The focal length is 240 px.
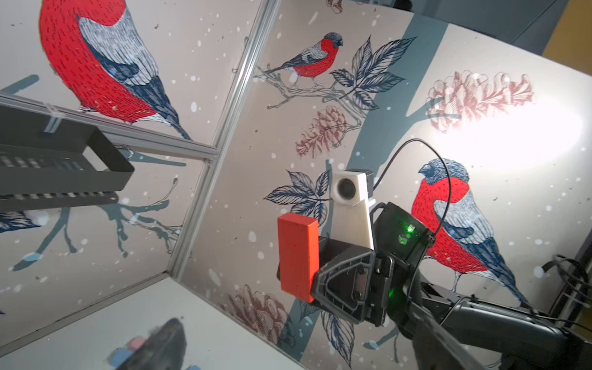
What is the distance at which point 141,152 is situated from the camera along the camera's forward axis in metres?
0.594

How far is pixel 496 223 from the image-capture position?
610mm

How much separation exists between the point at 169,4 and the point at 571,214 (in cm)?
101.6

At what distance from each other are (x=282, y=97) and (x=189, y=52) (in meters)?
0.271

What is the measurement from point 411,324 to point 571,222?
1.972 feet

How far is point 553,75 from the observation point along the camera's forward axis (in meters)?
0.567

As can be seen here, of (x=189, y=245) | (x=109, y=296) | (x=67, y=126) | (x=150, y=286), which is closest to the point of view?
(x=67, y=126)

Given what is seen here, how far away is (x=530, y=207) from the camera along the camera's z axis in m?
0.595

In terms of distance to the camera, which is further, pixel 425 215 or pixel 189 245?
pixel 189 245

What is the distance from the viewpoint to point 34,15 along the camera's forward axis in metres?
0.354

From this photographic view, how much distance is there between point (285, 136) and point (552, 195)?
68.9 cm

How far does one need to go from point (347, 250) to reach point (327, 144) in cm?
50.4

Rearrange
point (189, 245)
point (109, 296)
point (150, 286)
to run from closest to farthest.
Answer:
point (109, 296) → point (150, 286) → point (189, 245)

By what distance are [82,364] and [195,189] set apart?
0.478 m

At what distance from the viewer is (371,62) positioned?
65.9 cm

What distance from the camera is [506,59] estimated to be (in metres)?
0.580

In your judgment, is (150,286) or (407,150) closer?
(407,150)

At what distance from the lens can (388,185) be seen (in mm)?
658

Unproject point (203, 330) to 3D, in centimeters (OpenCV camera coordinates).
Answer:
(-25.2, 37.2, 66.6)

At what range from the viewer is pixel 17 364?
42.7 cm

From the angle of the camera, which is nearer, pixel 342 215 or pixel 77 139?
pixel 342 215

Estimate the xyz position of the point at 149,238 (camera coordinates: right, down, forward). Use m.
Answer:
(-0.433, 0.149, 0.726)

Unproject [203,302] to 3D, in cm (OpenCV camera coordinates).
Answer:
(-28.8, 34.3, 76.0)
